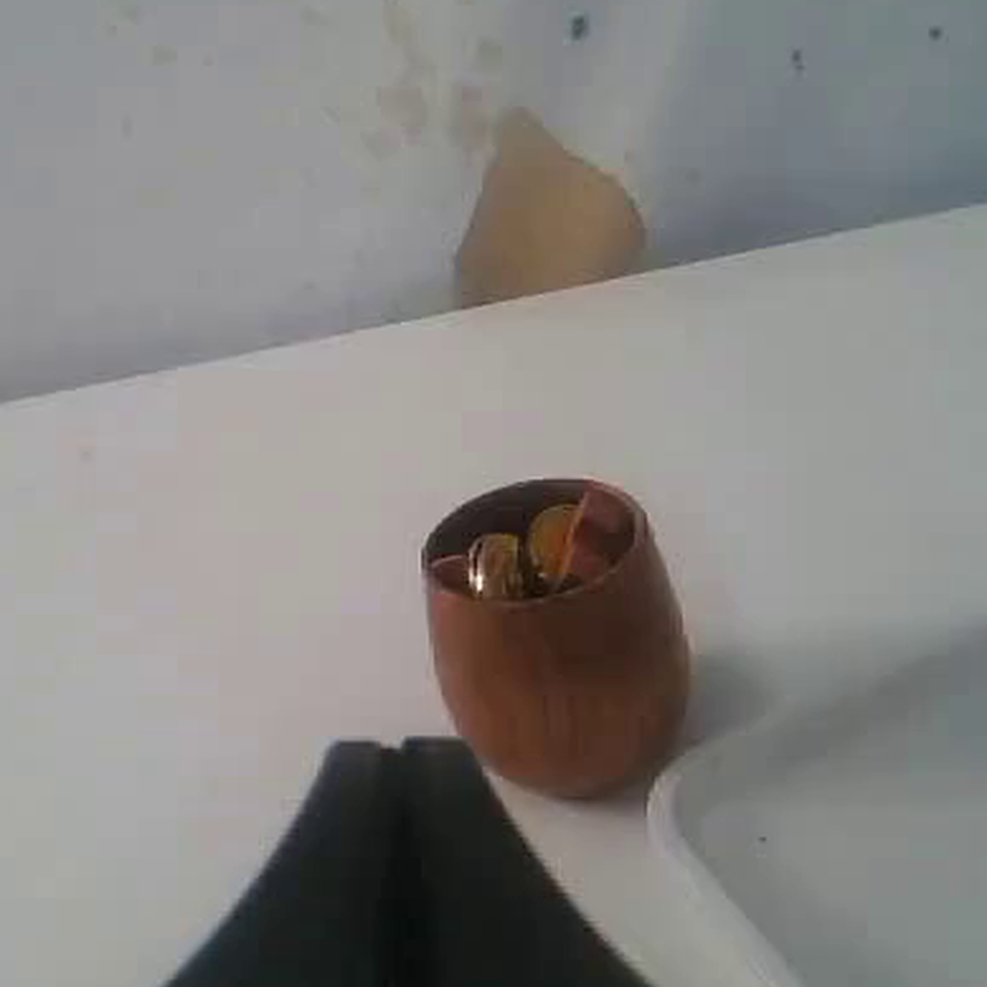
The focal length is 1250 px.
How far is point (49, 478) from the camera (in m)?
0.663
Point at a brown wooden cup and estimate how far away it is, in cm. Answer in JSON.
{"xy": [554, 638], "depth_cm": 33.4}
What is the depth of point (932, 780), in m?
0.342
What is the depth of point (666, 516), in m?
0.488
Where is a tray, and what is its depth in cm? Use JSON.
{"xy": [965, 863], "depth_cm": 31.7}
